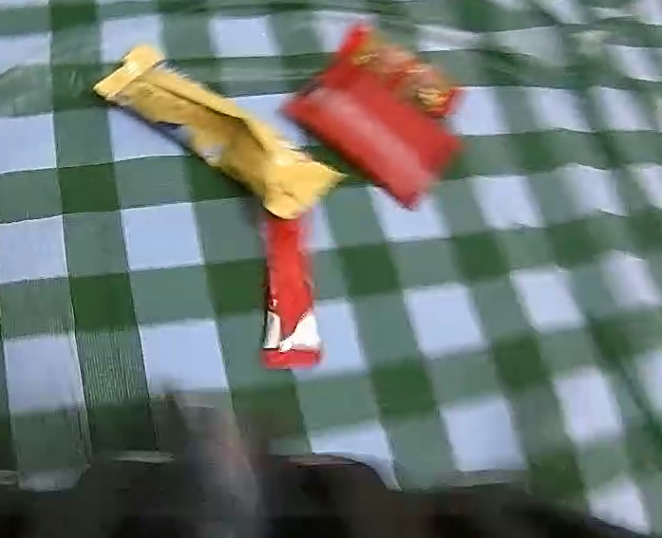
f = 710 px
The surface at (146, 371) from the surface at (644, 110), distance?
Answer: It comes to 343 millimetres.
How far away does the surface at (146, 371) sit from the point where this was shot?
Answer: I'd say 270 millimetres.
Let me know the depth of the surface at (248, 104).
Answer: Somewhere near 339 millimetres.
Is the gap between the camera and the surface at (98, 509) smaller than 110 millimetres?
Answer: Yes.
